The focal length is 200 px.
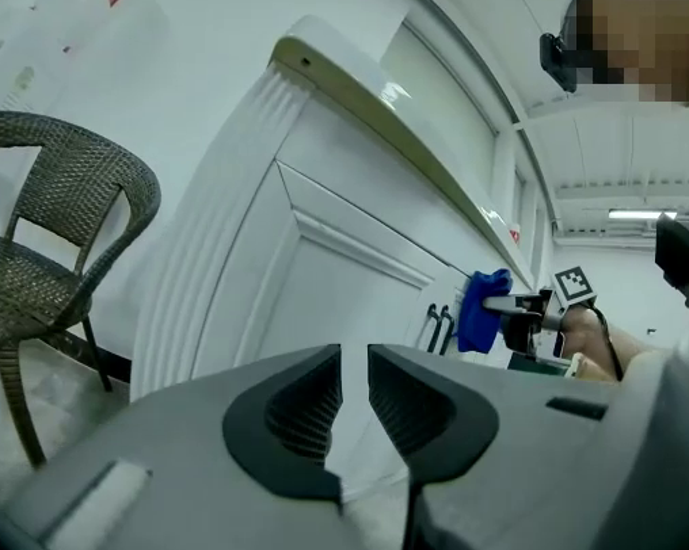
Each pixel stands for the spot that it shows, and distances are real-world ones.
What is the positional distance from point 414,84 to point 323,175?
1.539m

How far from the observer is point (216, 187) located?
0.138 metres

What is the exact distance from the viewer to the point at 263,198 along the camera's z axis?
0.158m

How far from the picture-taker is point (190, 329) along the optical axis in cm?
14.7

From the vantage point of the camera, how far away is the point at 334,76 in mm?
138

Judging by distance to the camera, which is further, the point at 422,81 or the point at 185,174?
the point at 422,81

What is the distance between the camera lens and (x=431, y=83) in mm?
1081

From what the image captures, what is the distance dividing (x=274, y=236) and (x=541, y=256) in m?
3.813

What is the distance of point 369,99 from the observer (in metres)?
0.156

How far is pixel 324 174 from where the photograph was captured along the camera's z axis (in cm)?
18.0

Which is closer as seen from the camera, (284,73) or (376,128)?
(284,73)

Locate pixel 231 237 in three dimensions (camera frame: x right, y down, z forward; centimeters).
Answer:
(-9.1, -2.8, 15.2)

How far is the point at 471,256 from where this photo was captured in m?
0.345

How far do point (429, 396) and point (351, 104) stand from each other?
24.5 centimetres

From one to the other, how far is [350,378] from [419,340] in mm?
122

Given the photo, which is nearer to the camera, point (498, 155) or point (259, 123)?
point (259, 123)

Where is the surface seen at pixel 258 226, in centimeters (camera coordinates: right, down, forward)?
(-7.2, -3.9, 16.1)

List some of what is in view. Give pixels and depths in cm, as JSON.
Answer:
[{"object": "cloth", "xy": [483, 312], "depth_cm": 33.2}]
